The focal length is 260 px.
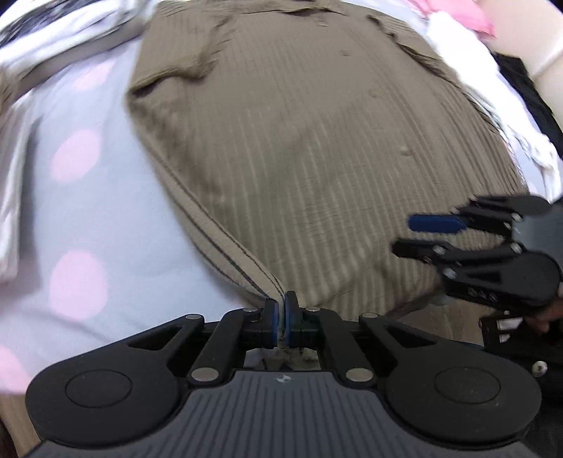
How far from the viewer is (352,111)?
12.26 inches

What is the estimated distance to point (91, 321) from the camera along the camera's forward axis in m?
0.195

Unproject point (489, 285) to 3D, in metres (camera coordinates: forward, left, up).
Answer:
(0.127, -0.132, -0.033)

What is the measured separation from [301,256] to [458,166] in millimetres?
293

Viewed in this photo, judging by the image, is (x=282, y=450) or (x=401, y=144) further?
(x=401, y=144)

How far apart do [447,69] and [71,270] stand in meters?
0.755

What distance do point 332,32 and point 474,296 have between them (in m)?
0.488

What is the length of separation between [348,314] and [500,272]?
14.7cm

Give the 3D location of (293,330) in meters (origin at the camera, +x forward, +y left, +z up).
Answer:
(0.095, -0.004, -0.036)

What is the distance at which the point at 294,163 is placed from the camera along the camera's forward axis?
0.890ft

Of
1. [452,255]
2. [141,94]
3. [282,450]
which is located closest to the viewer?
[282,450]

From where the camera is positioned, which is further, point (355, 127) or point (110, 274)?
point (355, 127)

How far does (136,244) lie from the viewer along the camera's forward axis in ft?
0.727

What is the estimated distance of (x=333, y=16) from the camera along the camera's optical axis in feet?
1.355

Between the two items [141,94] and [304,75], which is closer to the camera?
[141,94]

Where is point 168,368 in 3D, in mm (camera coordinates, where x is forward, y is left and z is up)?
(60, 31, -37)

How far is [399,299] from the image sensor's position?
0.255m

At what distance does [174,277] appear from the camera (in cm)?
21.9

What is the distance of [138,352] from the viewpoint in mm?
63

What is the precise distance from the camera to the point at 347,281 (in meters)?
0.246

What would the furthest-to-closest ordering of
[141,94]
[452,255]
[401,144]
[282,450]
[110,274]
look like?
[401,144] > [141,94] > [110,274] > [452,255] > [282,450]

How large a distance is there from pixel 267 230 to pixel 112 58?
38.3 cm

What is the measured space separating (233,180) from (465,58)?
710 millimetres
